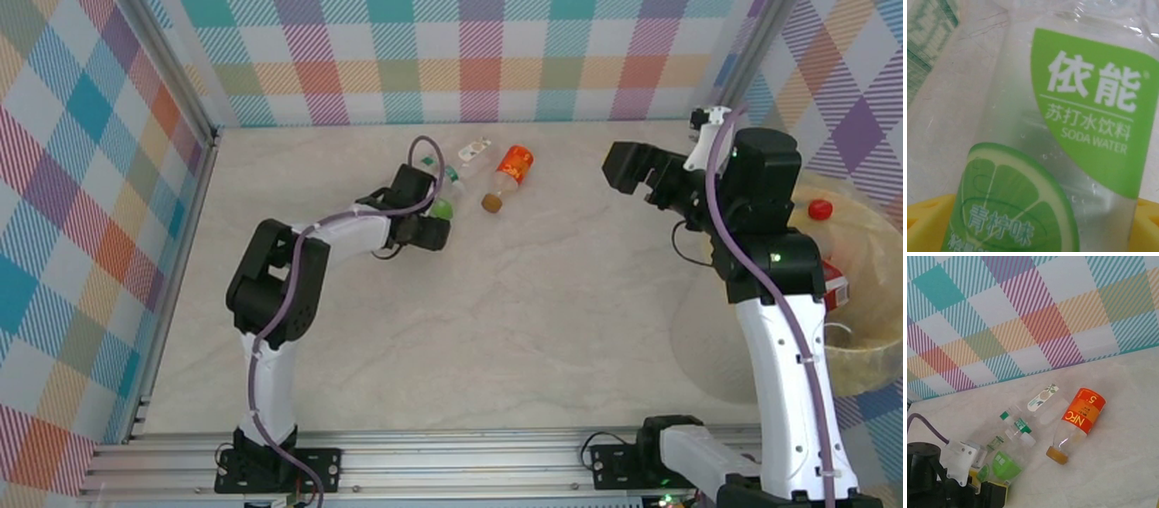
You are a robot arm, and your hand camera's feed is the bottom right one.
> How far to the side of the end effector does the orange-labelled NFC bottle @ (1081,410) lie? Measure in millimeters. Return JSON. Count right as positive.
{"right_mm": 118}
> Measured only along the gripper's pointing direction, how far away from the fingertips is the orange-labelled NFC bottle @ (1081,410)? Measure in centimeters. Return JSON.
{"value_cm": 38.1}
